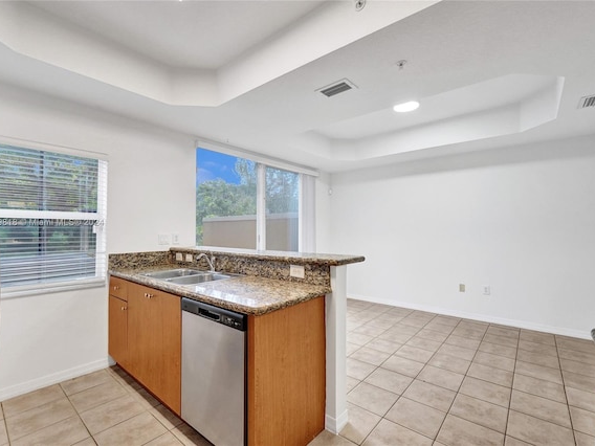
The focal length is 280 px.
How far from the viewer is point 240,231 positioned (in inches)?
168

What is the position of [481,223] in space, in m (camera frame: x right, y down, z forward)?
(2.59, 0.01, 3.89)

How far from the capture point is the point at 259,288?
1.79 m

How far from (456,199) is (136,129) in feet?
13.8

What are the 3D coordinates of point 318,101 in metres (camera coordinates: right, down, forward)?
(0.19, -1.07, 2.47)

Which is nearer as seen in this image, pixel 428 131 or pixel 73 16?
pixel 73 16

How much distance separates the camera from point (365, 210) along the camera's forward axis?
16.7ft

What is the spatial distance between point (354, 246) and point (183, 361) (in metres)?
3.94

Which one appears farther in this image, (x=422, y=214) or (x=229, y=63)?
(x=422, y=214)

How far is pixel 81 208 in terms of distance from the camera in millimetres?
2562

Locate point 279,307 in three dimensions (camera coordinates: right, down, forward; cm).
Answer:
(-9, 43, 146)

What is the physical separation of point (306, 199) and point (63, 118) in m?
3.50

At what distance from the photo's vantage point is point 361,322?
12.6 ft

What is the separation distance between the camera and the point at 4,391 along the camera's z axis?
2.16 m

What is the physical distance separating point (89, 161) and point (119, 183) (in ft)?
0.97

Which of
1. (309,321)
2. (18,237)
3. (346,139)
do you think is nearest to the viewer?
(309,321)

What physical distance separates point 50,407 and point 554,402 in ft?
12.0

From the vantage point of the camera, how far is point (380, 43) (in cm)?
169

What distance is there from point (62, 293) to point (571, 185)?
546cm

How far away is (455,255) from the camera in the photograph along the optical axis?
13.5 ft

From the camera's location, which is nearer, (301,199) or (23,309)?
(23,309)

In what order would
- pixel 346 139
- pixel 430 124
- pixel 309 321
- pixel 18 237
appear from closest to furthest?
pixel 309 321 < pixel 18 237 < pixel 430 124 < pixel 346 139

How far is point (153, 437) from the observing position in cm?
177
